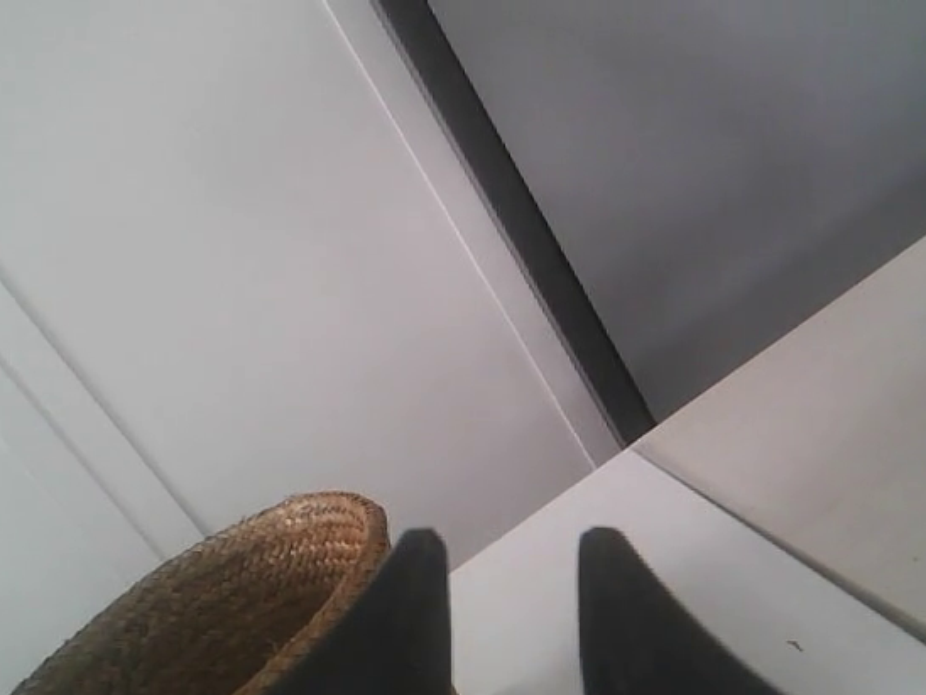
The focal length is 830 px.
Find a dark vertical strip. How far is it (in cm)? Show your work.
Pixel: (519, 222)
Endpoints: (497, 224), (535, 203)
Size in the image = sqrt((535 - 497)^2 + (224 - 203)^2) = 43 px
Physical size ≈ 6.3 cm
Depth = focal length * physical size / size in the image = 830 * 6.3 / 43 = 121.6 cm
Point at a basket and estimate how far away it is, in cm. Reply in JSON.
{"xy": [183, 662], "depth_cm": 60.4}
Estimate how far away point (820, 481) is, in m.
0.701
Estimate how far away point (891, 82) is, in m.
1.126
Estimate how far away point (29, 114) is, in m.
1.058
